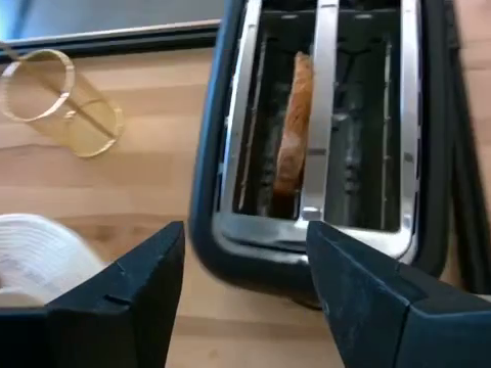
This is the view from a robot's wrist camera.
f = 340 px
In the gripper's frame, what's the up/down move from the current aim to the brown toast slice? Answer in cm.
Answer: 2.3 centimeters up
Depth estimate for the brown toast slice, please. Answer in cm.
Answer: approximately 18.2 centimeters
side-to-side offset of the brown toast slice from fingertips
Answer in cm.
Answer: 2.6 centimeters right
